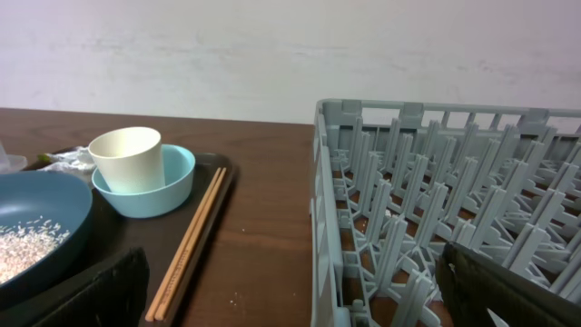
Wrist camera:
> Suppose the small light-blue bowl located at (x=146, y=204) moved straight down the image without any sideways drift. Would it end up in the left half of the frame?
yes
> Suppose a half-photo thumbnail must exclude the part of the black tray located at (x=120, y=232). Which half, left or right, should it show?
right
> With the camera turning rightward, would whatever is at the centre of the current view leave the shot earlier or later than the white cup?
later
